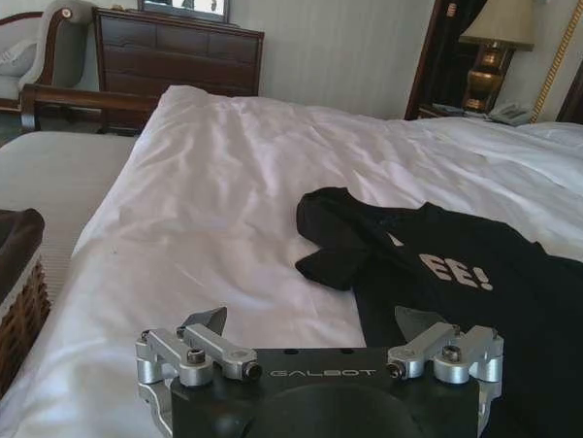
### Range to the spot at pixel (x=390, y=331) in cm?
Around 36 cm

### Tell me how far into the scene the spot at pixel (x=111, y=126) sits, measured from the camera. Answer in cm.
Around 284 cm

### I want to know how far the spot at pixel (x=80, y=128) is from the camera. Answer in cm.
Around 290 cm

### Length of the straight line joining the spot at pixel (x=438, y=48) and the spot at pixel (x=390, y=331) in cm?
Around 369 cm

### If I'm looking through this camera, how far away is the spot at pixel (x=338, y=265) in cm?
Around 45 cm

